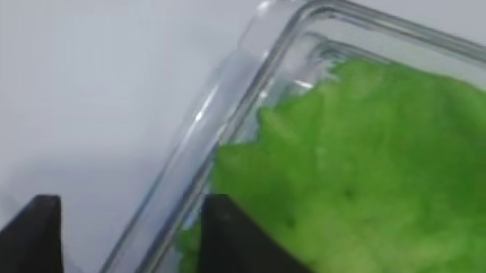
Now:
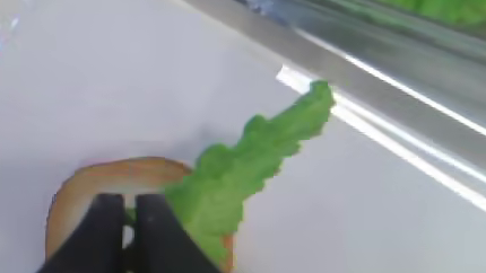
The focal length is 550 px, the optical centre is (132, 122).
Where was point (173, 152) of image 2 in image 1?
out of view
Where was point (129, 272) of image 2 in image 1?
on the gripper
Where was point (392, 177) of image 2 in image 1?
out of view
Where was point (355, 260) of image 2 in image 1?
out of view
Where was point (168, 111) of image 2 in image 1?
out of view
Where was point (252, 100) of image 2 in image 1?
out of view
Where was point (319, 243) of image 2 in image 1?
out of view
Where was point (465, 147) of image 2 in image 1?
out of view
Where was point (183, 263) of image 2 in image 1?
on the gripper
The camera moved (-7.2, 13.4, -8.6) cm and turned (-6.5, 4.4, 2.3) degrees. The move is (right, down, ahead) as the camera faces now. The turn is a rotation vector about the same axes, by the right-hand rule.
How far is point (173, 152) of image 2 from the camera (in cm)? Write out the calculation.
Same point in image 1: out of view, so can't triangulate
Estimated depth ≈ 29.1 cm
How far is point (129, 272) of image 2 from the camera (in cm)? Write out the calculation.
Same point in image 1: it moves with the camera, so can't triangulate
Estimated depth ≈ 11.5 cm
